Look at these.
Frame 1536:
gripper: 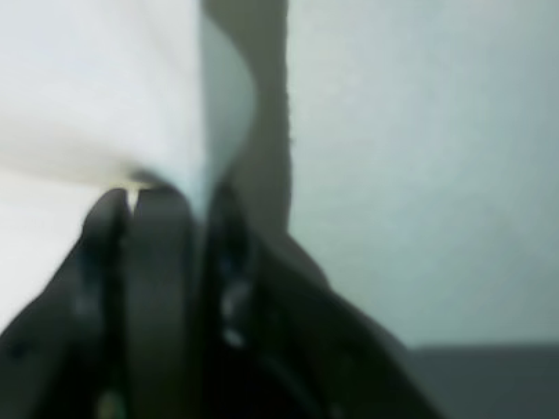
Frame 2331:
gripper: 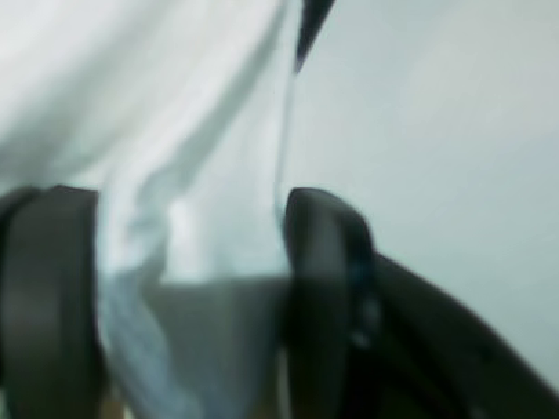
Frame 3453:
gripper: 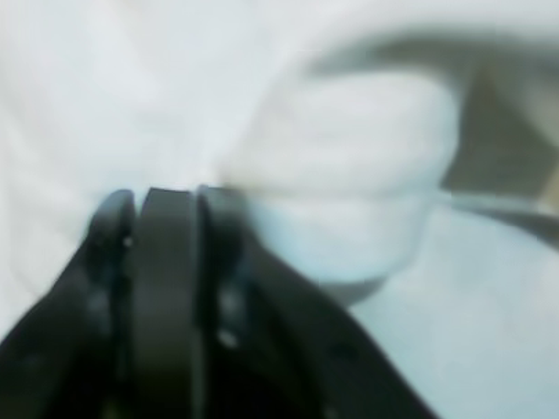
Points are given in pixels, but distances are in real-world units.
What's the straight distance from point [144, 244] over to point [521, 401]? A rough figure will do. 73 mm
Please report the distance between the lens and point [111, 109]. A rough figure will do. 130 mm
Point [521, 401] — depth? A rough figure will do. 129 mm
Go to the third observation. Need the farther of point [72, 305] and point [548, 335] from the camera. point [548, 335]
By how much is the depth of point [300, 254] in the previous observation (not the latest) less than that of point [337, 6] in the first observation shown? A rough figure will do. 23 mm
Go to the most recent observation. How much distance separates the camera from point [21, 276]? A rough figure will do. 132 mm
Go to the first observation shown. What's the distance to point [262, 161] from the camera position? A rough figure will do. 121 mm
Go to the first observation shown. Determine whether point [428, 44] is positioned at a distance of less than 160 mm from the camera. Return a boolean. true
